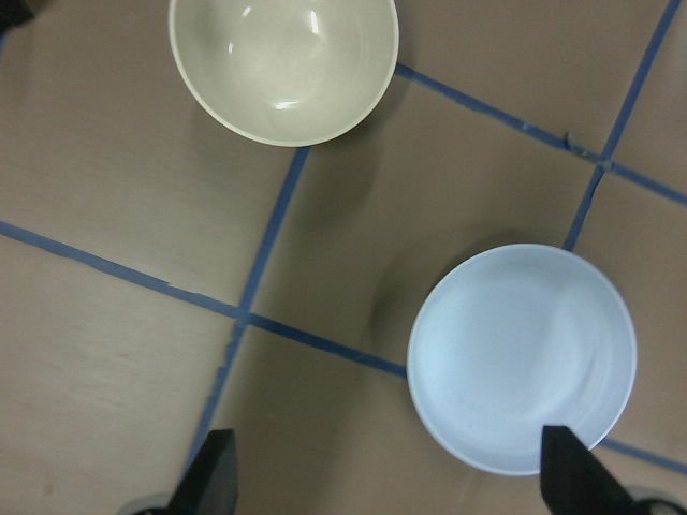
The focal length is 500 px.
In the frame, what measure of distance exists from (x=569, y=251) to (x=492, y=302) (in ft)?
0.277

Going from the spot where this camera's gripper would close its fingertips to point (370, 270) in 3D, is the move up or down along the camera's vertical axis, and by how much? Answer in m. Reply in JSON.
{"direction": "up", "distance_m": 0.046}

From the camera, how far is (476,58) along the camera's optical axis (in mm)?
427

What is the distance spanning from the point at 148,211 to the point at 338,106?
0.594 ft

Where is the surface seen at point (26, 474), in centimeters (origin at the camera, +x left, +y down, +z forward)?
(27.6, 18.7, 42.3)

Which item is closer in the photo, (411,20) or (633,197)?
(411,20)

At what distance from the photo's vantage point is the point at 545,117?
43.6cm

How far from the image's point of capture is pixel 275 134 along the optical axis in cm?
38.0

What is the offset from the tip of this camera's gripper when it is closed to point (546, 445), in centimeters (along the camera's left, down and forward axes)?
(-4.5, -0.4, -1.9)

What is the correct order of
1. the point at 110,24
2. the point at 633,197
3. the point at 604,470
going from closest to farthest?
1. the point at 604,470
2. the point at 110,24
3. the point at 633,197

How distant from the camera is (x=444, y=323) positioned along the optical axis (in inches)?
17.07

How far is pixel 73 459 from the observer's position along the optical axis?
425 mm

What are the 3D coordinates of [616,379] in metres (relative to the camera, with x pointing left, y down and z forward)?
(-0.241, 0.110, 0.445)

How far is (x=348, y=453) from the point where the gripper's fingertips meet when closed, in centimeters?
30.8

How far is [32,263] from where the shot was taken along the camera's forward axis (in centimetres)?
41.0

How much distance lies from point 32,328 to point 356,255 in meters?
0.279

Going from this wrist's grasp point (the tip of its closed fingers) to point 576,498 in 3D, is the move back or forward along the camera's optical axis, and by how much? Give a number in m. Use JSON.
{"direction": "back", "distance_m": 0.038}

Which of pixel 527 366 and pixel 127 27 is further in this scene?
pixel 527 366

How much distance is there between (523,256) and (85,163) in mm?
379

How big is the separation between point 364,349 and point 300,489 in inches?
5.48

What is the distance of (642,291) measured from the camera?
45.7 centimetres

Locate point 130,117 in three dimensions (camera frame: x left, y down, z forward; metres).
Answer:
(0.179, -0.114, 0.408)

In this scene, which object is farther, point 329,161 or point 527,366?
point 527,366

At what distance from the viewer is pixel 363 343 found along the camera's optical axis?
439 mm

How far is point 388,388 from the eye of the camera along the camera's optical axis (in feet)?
1.457

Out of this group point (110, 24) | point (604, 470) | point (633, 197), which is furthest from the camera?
point (633, 197)

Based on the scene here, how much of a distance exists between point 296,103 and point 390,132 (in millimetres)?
83
